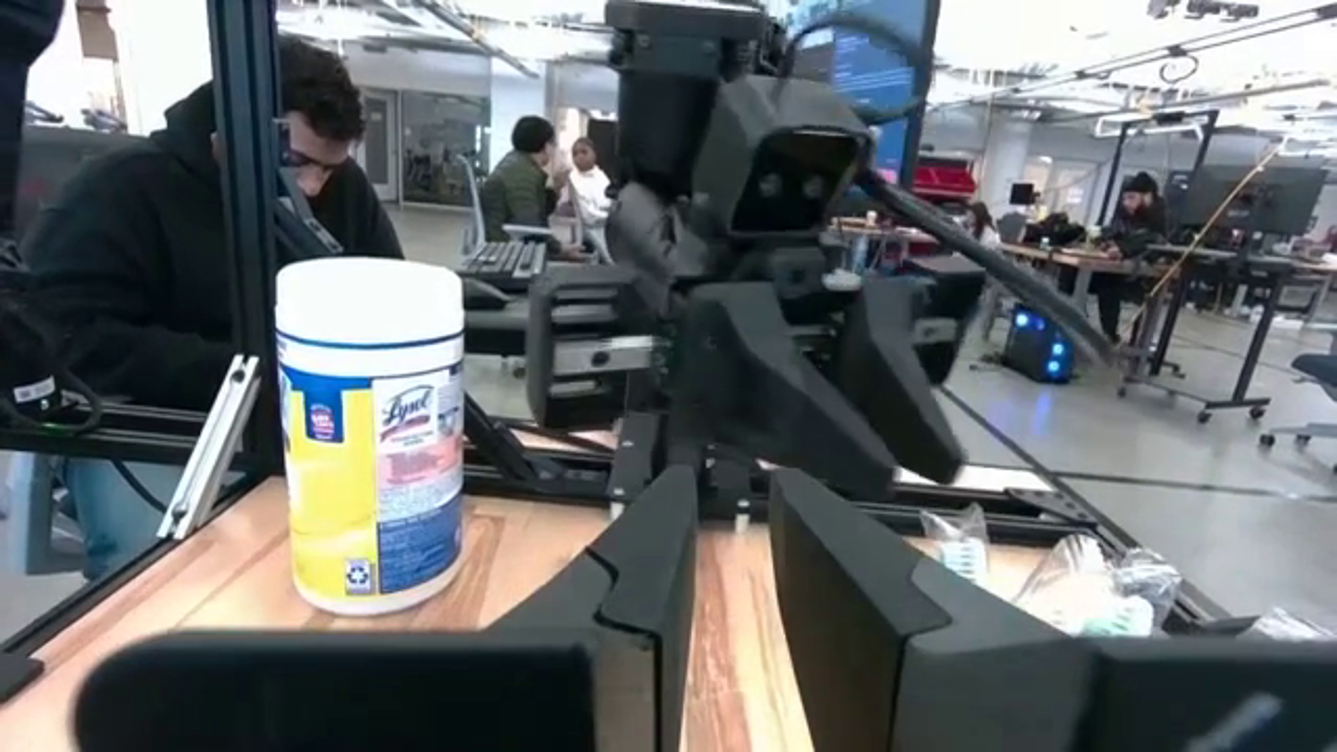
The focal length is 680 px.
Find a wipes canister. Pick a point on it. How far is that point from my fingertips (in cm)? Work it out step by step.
Where the fingertips would meet: pixel (732, 493), depth ≈ 10.9 cm
Wipes canister: pixel (368, 316), depth ≈ 37.5 cm
Ahead = object depth - fingertip depth = 37.5 - 10.9 = 26.6 cm
Right of the fingertips ≈ -17.6 cm
Down from the fingertips ≈ -5.3 cm
Straight-line distance = √(ahead² + right² + down²) = √(26.6² + (-17.6)² + (-5.3)²) = 32.3 cm
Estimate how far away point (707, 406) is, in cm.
23.0
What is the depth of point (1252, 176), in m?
3.67
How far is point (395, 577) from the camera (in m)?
0.42
